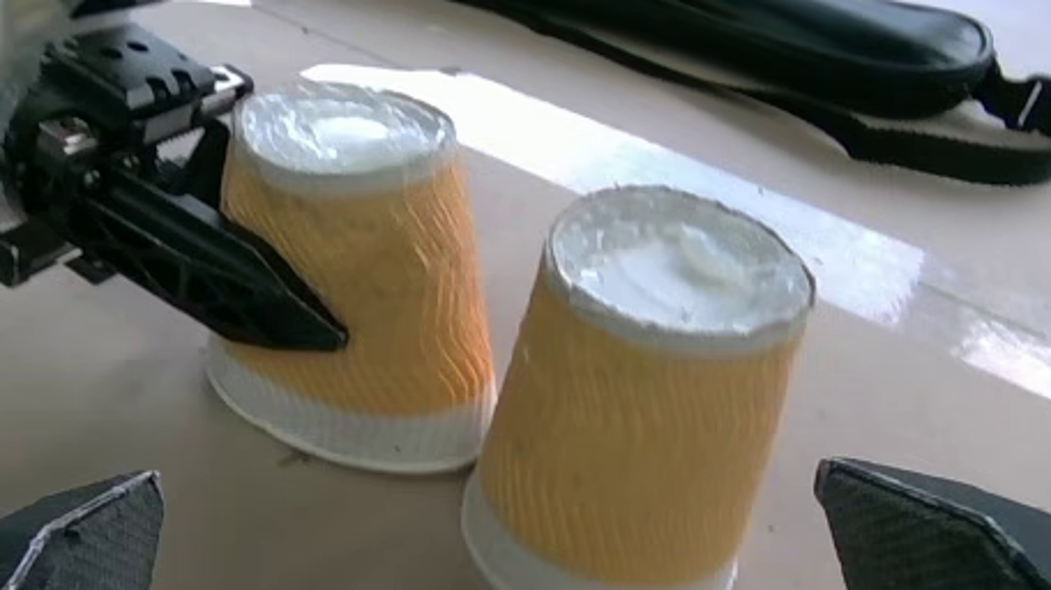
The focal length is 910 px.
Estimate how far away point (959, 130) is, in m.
0.395
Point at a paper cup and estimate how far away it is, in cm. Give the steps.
Pixel: (611, 489)
Edge pixels: (508, 375), (767, 459)
Size in the image = √((767 − 508)² + (459 − 375)²) = 272 px
Real size ≈ 5.5 cm
Distance = focal length × real size / size in the image = 910 × 5.5 / 272 = 18.4 cm
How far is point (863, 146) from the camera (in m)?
0.377
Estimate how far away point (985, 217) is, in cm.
34.7
